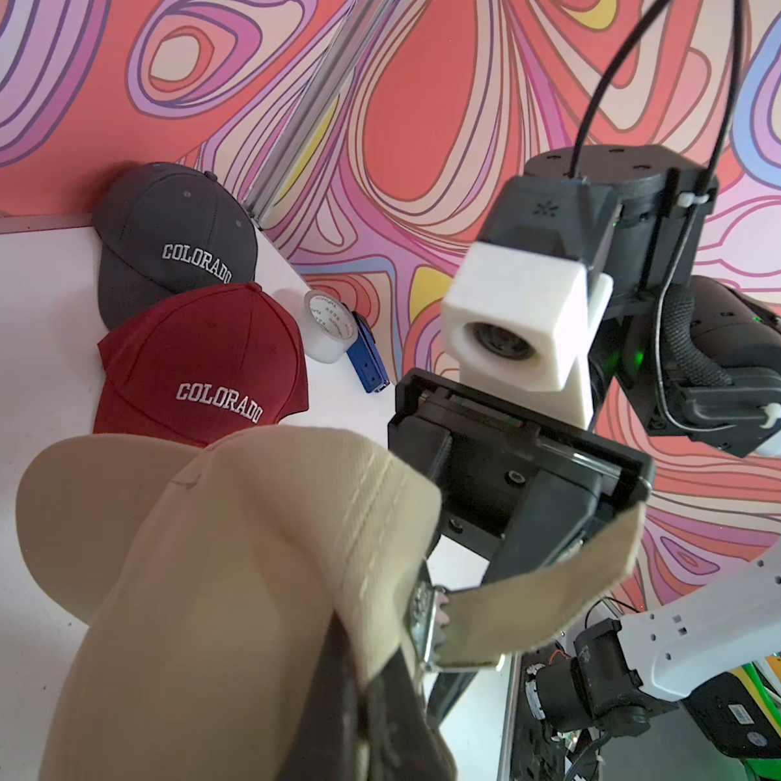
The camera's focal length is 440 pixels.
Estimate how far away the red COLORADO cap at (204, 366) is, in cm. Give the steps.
True size ≈ 18.9 cm
Opposite edges: (102, 394), (301, 340)
Size in the image = √((301 − 102)² + (394 − 340)²) = 206 px
Depth = focal length × true size / size in the image = 440 × 18.9 / 206 = 40.4 cm
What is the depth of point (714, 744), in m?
0.72
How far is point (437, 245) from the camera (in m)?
0.71
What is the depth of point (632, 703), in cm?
43.7
